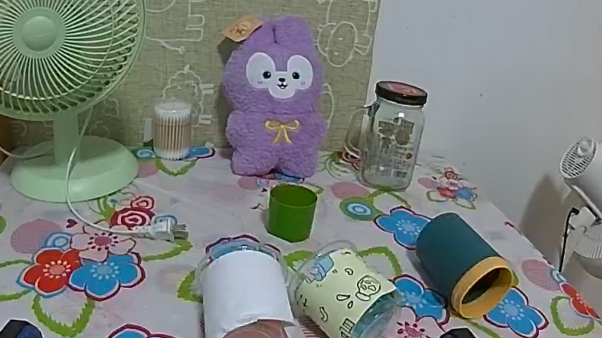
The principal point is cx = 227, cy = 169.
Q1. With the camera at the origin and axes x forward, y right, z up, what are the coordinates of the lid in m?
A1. 0.578, 0.218, 0.127

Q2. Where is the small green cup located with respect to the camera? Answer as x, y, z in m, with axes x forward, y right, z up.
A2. 0.495, 0.060, -0.023

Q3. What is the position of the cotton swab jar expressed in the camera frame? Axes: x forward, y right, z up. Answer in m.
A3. 0.660, -0.088, 0.088

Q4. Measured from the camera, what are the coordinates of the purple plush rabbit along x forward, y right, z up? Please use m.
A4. 0.609, 0.052, 0.122

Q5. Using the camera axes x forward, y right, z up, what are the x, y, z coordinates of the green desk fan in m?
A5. 0.426, -0.185, 0.135

